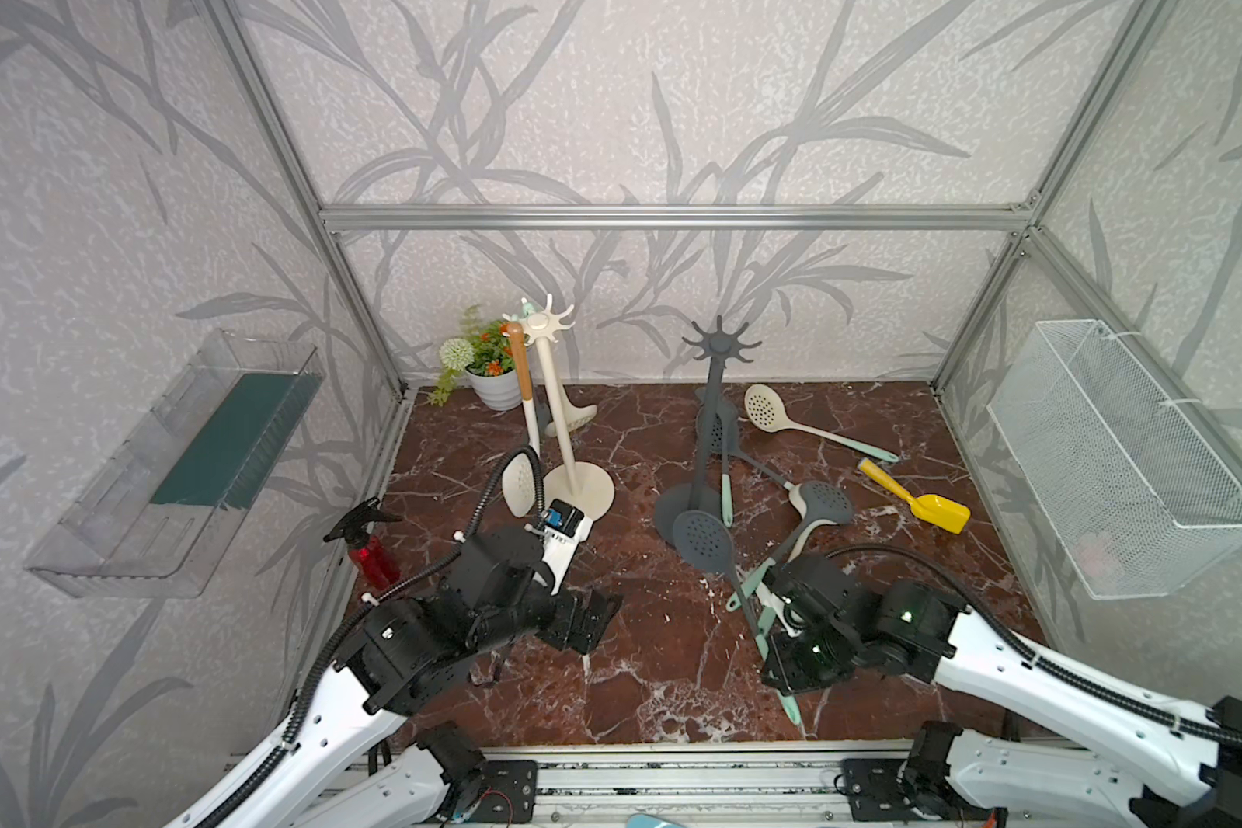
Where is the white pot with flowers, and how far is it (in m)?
(479, 354), 1.078 m
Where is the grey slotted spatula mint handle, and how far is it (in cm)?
(721, 415), 111.4 cm
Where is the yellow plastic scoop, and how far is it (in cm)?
(937, 512), 101.3 cm
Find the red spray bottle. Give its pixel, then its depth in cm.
(370, 560), 88.3 cm
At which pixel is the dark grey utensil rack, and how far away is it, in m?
(720, 343), 0.720 m
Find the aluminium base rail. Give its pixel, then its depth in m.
(701, 788), 0.764 m
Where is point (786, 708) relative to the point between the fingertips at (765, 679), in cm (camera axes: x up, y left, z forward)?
-1.8, -1.7, -4.1
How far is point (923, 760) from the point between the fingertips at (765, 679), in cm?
19.4
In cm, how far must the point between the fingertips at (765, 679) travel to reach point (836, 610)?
21.9
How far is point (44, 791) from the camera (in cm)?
54.5
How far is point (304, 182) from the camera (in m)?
0.896
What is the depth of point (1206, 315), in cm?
69.2
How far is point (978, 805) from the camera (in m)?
0.619
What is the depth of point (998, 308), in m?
1.080
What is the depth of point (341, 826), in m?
0.535
